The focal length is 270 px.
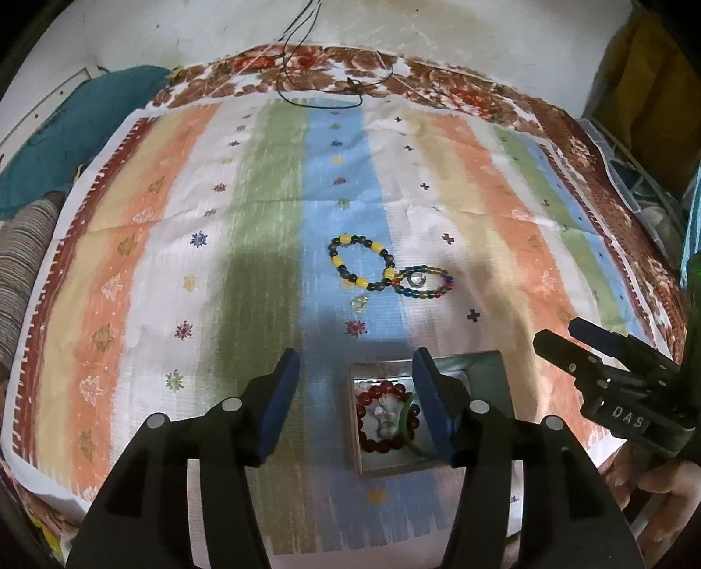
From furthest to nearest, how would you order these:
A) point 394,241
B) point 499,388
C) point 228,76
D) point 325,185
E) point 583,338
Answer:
point 228,76 > point 325,185 > point 394,241 > point 499,388 > point 583,338

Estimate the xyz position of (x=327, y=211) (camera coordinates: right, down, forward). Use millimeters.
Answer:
(-37, -104, 350)

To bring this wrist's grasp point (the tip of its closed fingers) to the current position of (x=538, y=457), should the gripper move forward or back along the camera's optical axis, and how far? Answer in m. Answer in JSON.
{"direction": "back", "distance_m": 0.082}

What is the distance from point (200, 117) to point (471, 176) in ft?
1.964

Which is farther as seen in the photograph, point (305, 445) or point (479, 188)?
point (479, 188)

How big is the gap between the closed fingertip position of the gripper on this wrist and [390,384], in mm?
136

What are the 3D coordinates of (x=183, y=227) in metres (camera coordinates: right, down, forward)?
(-0.231, -0.083, 0.303)

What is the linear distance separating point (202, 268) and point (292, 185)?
177mm

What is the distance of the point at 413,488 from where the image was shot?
196mm

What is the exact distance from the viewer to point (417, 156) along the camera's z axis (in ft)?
1.466

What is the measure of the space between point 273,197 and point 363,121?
294mm

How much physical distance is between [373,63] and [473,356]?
33.79 inches

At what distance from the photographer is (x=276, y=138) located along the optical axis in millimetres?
423

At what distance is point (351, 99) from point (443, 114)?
0.246 metres

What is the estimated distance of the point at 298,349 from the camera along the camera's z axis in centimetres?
25.6

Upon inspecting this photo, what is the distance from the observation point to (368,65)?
24.34 inches

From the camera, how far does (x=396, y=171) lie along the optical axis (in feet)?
1.355

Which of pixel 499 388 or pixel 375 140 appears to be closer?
pixel 499 388

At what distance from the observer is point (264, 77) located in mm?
551

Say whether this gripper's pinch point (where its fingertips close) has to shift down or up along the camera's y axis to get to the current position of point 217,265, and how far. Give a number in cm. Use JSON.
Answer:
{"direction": "up", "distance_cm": 6.2}

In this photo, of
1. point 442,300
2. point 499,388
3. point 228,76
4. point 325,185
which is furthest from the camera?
point 228,76

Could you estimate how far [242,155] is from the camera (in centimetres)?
38.9

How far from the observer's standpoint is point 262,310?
0.269m

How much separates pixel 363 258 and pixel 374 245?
25 mm

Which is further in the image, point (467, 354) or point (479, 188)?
point (479, 188)

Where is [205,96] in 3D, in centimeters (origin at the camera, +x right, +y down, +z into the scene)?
(-39.5, -50.7, 49.2)

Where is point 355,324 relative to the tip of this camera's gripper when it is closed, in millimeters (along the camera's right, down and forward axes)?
(1, 3, 150)
